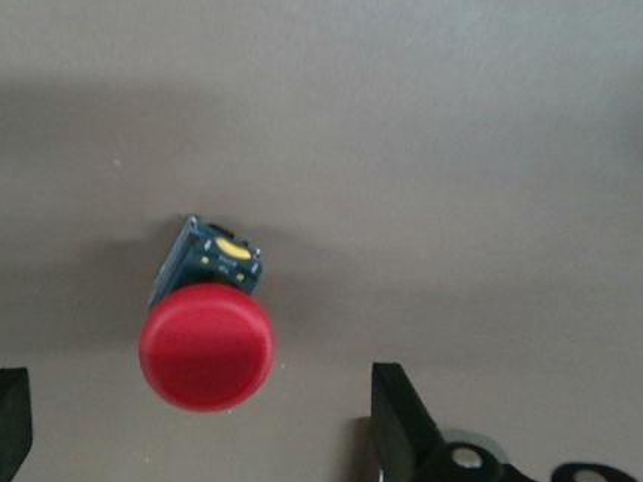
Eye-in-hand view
Question: Suppose the gripper picks items starting from the bottom of the frame and working up. Which of the yellow button at (227, 246) or the red button at (208, 340) does it pick first?
Answer: the red button

Question: With y measured downward from the top of the image, whose center has the lower y number, the yellow button at (227, 246) or the red button at (208, 340)?
Answer: the yellow button

